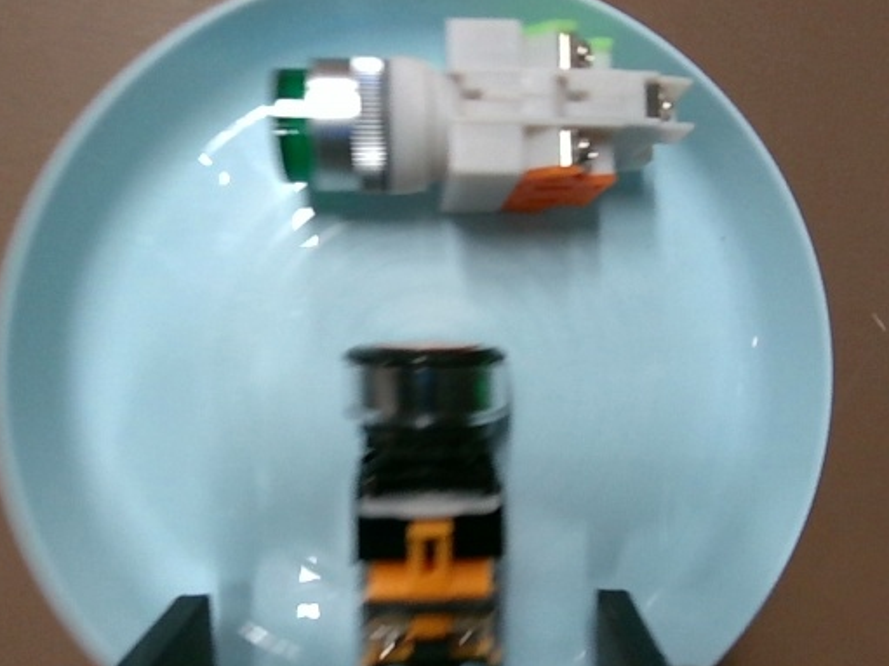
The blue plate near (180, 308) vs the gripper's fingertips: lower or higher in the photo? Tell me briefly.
The blue plate near (180, 308) is higher in the photo.
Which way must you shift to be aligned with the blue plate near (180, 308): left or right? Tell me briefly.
From the hand's current position, the blue plate near (180, 308) is to the left.
